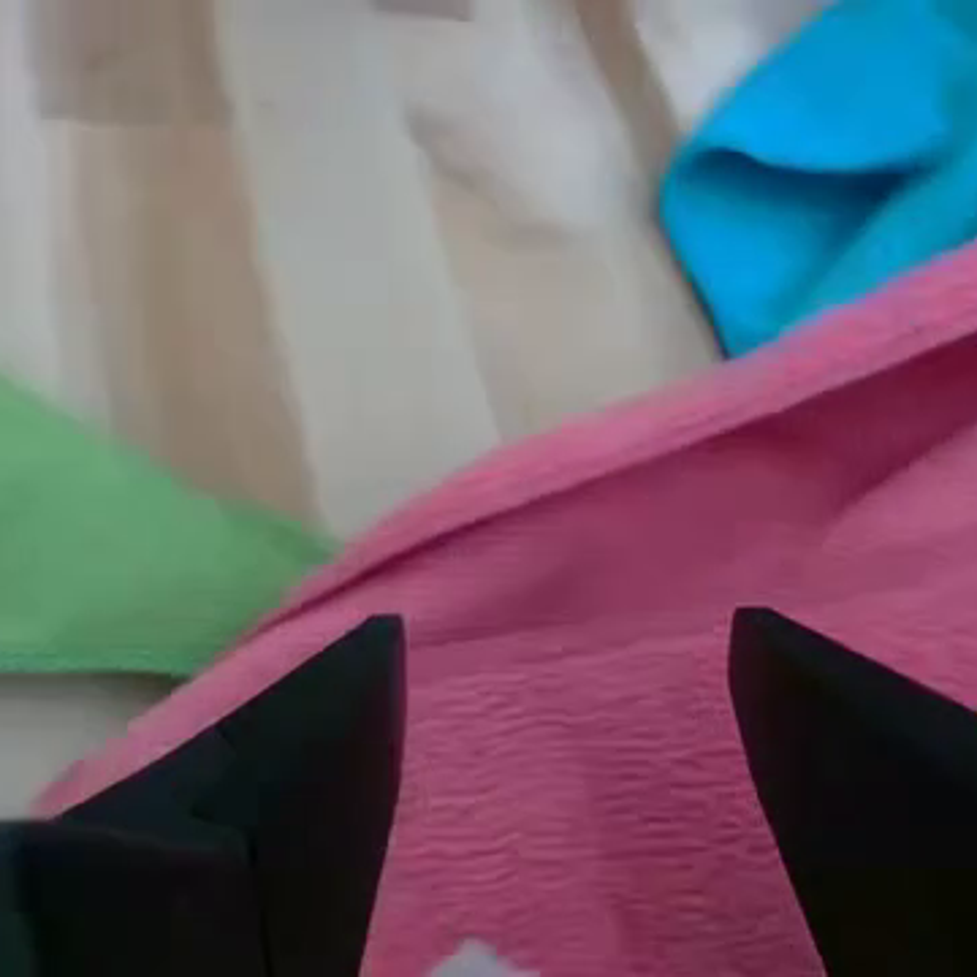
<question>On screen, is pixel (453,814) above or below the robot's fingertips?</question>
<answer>below</answer>
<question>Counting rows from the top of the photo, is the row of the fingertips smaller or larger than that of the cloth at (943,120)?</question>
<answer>larger</answer>
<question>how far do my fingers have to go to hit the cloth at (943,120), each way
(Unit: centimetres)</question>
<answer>12.7 cm to the right, 7.2 cm up and 18.9 cm forward</answer>
